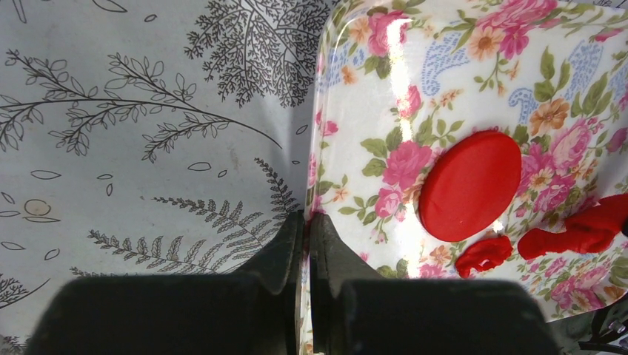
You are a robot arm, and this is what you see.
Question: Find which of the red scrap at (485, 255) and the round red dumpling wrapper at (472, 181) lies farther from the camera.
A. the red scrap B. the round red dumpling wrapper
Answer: A

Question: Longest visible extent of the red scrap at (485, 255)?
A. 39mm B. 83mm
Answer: A

